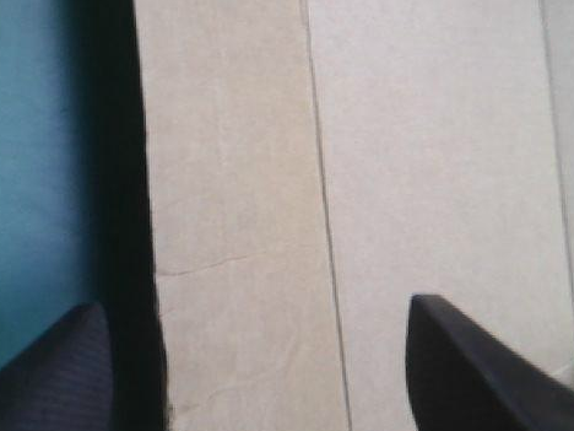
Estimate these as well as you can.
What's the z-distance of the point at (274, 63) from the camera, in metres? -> 0.240 m
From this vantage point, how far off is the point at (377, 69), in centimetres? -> 27.3 cm
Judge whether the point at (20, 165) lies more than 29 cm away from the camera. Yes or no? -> no
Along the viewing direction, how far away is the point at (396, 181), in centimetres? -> 27.8 cm
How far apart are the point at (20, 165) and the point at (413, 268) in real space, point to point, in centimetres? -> 17.6 cm
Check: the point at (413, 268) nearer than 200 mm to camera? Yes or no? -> no
